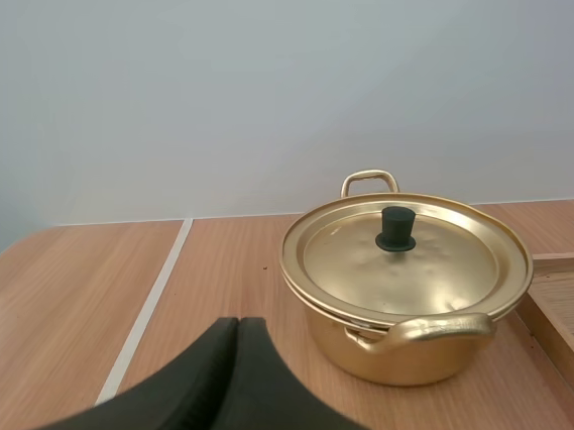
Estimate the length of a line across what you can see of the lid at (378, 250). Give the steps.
Physical size ~ 16.9 cm
Edge pixels: (300, 219), (513, 306)
Size in the image = sqrt((513 - 300)**2 + (306 - 219)**2) = 230 px
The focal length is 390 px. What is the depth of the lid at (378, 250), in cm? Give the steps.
Depth = focal length * physical size / size in the image = 390 * 16.9 / 230 = 28.7 cm
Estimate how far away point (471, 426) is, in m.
0.237
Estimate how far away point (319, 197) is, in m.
0.489
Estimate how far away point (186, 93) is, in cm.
42.8
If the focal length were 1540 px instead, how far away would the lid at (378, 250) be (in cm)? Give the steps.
Depth = focal length * physical size / size in the image = 1540 * 16.9 / 230 = 113.2 cm
